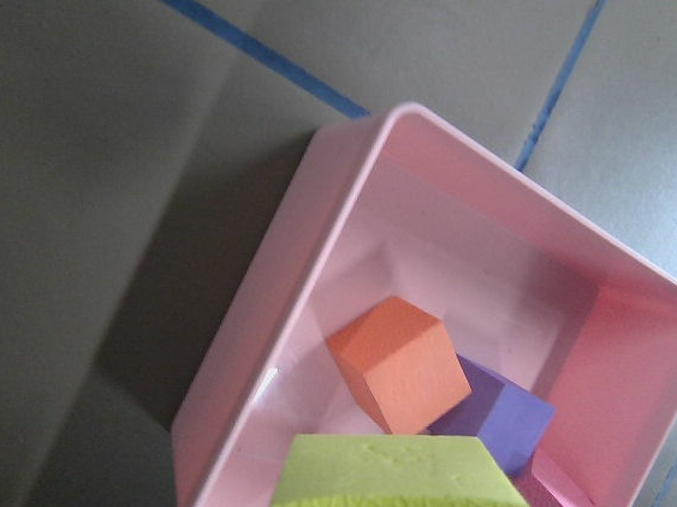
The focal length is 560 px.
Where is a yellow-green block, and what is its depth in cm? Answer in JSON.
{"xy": [350, 490], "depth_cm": 12.2}
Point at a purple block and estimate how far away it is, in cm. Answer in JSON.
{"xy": [500, 412], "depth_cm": 38.8}
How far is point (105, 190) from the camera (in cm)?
30.0
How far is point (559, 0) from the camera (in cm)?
40.4
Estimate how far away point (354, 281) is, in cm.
38.1
